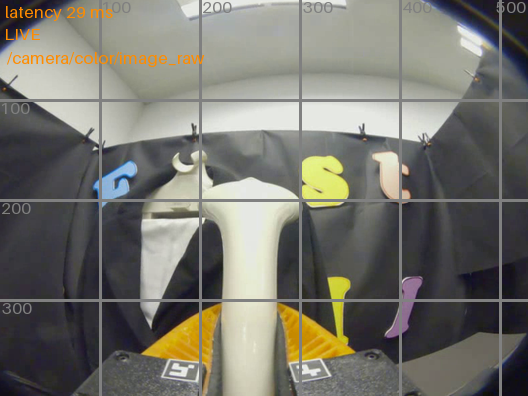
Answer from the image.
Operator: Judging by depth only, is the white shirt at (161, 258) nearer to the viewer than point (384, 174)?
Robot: yes
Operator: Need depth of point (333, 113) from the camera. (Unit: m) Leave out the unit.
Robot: 1.043
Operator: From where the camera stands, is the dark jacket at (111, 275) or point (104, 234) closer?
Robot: dark jacket at (111, 275)
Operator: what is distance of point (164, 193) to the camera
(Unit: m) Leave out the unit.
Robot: 0.356
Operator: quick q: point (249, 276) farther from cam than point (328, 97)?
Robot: no
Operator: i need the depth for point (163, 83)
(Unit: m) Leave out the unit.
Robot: 1.602
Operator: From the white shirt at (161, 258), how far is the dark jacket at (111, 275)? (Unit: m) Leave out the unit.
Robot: 0.086
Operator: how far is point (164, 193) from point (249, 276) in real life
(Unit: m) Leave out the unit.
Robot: 0.304
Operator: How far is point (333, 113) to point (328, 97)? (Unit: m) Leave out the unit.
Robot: 0.192
